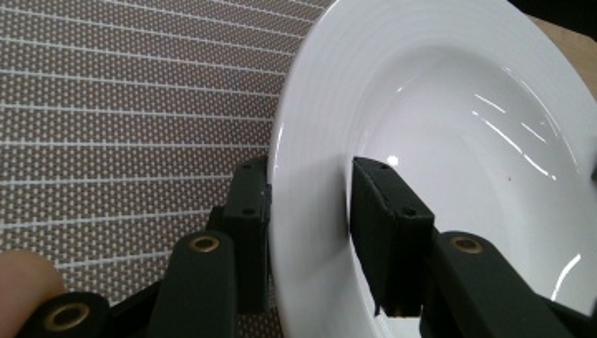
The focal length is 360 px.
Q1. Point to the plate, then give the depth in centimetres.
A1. x=460, y=174, 17.5 cm

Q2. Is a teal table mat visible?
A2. no

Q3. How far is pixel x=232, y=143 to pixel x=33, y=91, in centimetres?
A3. about 6.9 cm

